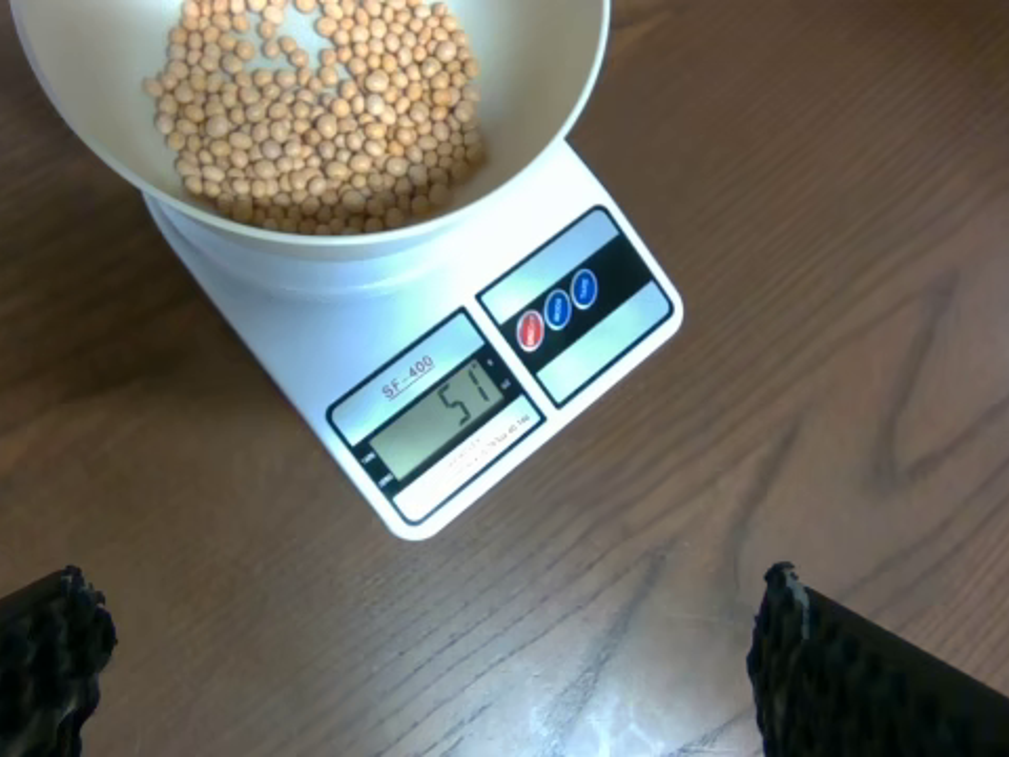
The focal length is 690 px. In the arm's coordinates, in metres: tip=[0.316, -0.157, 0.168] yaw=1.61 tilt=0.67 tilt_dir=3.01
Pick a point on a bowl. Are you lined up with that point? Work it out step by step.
Bowl: pixel (312, 118)
Where the gripper would land if it went straight down: (376, 555)
Gap right in the image: about -0.028 m
Gap up in the image: about 0.153 m
Image right, in the arm's axes = (cos(yaw), sin(yaw)) = (cos(1.61), sin(1.61)) = (-0.039, 0.999)
Image up, in the arm's axes = (-sin(yaw), cos(yaw)) = (-0.999, -0.039)
Move = gap right * image right + gap up * image up = -0.028 * (-0.039, 0.999) + 0.153 * (-0.999, -0.039) = (-0.152, -0.034) m
Target = tip + move = (0.316, -0.157) + (-0.152, -0.034) = (0.164, -0.191) m
Distance to move = sqrt((-0.152)^2 + (-0.034)^2) = 0.156 m
Lined up (within 0.02 m)? 0.156 >= 0.02, so no
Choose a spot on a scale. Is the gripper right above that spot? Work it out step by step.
Scale: pixel (495, 400)
Where the gripper would land if it went straight down: (376, 555)
Gap right in the image: about 0.043 m
Gap up in the image: about 0.058 m
Image right, in the arm's axes = (cos(yaw), sin(yaw)) = (cos(1.61), sin(1.61)) = (-0.039, 0.999)
Image up, in the arm's axes = (-sin(yaw), cos(yaw)) = (-0.999, -0.039)
Move = gap right * image right + gap up * image up = 0.043 * (-0.039, 0.999) + 0.058 * (-0.999, -0.039) = (-0.060, 0.041) m
Target = tip + move = (0.316, -0.157) + (-0.060, 0.041) = (0.256, -0.116) m
Distance to move = sqrt((-0.060)^2 + 0.041^2) = 0.073 m
Lined up (within 0.02 m)? 0.073 >= 0.02, so no
